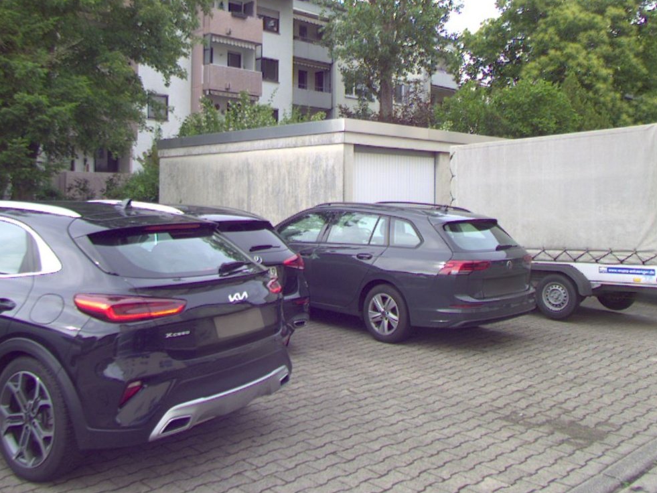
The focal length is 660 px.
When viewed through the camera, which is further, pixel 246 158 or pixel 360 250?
pixel 246 158

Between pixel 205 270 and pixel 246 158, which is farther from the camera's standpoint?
pixel 246 158

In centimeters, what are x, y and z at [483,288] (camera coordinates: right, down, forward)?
(158, 40, 707)

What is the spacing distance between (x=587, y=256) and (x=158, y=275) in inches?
266

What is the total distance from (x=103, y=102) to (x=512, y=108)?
1645 cm

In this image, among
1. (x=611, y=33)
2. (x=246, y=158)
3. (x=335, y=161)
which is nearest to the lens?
(x=335, y=161)

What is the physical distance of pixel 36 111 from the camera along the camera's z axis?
11.3m

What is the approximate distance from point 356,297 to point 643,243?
12.2 ft

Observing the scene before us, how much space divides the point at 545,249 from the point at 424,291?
3.24m

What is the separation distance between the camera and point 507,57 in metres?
37.3

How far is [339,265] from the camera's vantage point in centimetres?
788

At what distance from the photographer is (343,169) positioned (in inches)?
429

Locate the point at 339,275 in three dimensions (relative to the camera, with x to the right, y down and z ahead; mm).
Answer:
(114, 326, 7923)

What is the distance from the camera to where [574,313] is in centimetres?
974

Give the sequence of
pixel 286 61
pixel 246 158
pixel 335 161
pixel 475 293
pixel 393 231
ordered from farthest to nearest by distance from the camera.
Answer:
pixel 286 61, pixel 246 158, pixel 335 161, pixel 393 231, pixel 475 293

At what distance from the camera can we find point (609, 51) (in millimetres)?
32337

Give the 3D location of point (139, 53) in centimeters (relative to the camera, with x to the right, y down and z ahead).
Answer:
(-526, -517, 1783)

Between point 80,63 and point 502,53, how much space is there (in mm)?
29068

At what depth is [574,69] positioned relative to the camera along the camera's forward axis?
1227 inches

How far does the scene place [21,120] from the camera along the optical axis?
11404 millimetres

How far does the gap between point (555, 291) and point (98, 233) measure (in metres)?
7.04

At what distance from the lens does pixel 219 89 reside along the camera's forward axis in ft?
106
